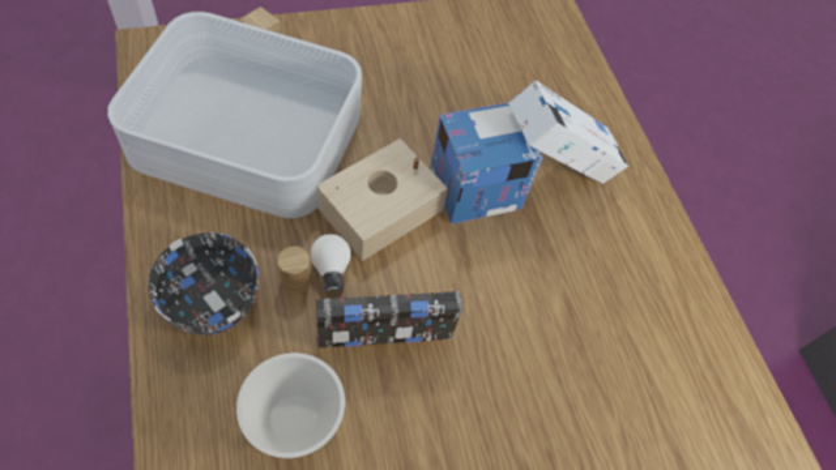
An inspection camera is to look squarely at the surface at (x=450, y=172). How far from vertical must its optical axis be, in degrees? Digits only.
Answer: 90
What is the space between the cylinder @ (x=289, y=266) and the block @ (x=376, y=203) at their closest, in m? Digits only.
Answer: 0.069
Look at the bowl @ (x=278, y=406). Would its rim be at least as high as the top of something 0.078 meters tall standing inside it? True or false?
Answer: False
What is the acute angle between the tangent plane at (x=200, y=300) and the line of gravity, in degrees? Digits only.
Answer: 90
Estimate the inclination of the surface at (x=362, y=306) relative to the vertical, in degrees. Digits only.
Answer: 90
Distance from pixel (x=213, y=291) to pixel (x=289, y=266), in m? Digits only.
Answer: 0.111
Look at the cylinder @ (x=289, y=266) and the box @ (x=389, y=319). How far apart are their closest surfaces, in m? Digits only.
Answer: 0.060
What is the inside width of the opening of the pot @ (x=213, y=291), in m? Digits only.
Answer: 0.128
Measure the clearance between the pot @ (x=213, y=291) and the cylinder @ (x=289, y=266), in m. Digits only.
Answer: 0.026
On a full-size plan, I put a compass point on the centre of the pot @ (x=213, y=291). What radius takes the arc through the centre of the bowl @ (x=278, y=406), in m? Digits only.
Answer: 0.195
